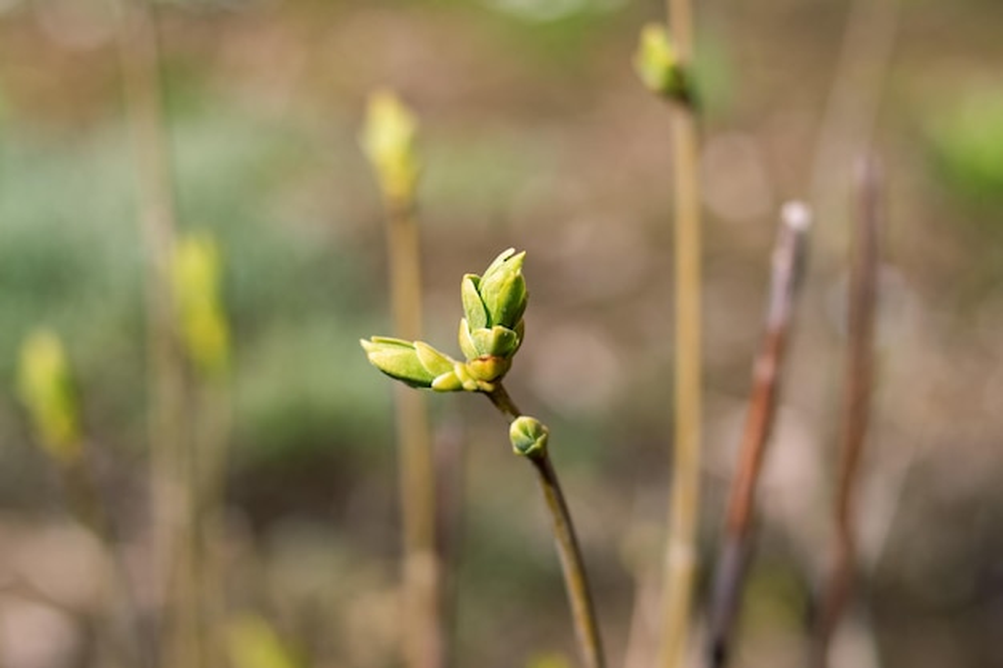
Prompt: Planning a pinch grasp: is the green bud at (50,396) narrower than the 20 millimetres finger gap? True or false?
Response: True.

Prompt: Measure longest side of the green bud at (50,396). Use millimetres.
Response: ~24 millimetres.

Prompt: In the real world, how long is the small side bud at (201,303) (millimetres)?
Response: ~27 millimetres.

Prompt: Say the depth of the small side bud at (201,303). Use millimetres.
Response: ~359 millimetres.

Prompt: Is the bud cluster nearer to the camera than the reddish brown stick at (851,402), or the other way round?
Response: The bud cluster.

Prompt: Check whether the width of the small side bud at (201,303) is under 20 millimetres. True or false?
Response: True.

